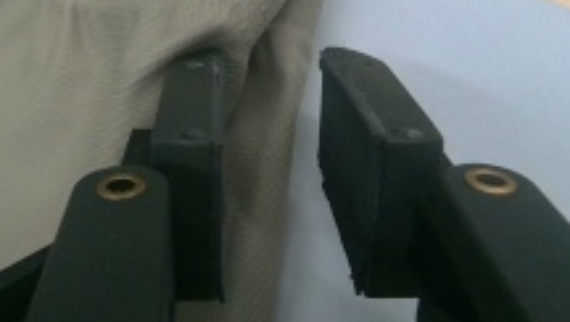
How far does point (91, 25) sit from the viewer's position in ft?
0.449

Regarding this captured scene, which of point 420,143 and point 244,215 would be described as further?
point 244,215

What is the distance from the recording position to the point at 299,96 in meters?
0.113

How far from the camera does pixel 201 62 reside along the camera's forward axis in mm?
102

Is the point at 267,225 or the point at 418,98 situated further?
the point at 418,98

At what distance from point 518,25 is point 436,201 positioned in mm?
72

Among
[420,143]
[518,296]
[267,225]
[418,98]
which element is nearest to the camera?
[518,296]

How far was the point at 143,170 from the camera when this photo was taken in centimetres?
7.6

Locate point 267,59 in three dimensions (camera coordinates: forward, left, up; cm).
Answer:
(11.7, 0.4, 2.1)

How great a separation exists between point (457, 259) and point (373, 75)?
38 millimetres

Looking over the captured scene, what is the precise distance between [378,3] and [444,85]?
0.025m

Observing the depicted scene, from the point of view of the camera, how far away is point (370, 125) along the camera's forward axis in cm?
8.2

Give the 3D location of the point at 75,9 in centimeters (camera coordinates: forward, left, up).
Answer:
(14.1, 5.4, 3.9)

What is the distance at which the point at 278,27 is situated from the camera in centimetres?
12.0

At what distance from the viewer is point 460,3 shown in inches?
5.26

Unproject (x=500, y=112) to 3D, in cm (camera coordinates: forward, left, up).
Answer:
(12.3, -4.4, 1.0)

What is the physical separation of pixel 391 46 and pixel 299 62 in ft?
0.084

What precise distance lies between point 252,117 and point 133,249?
52 mm

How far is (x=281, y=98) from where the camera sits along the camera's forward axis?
11.1 cm

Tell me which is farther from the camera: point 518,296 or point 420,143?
point 420,143

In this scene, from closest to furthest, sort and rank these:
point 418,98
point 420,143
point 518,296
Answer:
1. point 518,296
2. point 420,143
3. point 418,98

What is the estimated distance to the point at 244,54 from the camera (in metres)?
0.111

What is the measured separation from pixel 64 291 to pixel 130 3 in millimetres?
91
